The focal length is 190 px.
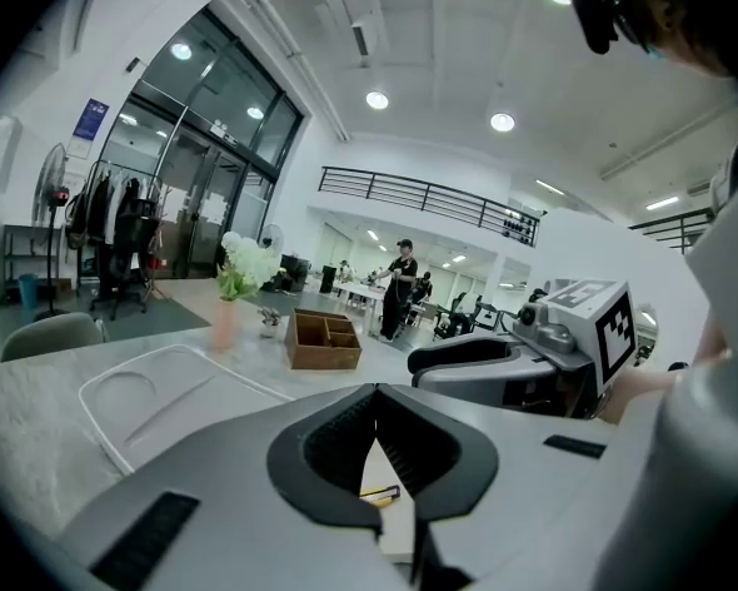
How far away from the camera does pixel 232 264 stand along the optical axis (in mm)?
345

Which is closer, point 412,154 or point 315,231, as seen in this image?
point 412,154

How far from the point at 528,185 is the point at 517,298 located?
3.072 metres

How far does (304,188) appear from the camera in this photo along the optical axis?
168.64 inches

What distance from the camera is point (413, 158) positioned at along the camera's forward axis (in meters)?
4.160

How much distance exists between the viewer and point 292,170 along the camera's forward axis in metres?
3.657

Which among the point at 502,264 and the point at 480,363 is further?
the point at 502,264

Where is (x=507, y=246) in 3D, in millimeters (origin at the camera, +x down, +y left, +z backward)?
(-1190, -3369, -3894)

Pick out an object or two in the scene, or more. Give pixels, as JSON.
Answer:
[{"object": "knife", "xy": [380, 493]}]

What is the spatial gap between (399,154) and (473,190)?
84.11 inches

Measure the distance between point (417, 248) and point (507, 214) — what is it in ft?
8.361

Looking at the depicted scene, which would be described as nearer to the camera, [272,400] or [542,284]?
[272,400]

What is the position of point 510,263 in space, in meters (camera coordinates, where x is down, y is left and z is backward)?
(-0.775, -3.526, -3.986)

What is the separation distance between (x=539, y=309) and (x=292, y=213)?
498.9 centimetres

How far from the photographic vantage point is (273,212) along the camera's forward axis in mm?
3753

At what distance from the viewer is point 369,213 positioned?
4.542 meters

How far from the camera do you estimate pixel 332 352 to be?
498mm

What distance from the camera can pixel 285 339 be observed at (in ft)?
1.818
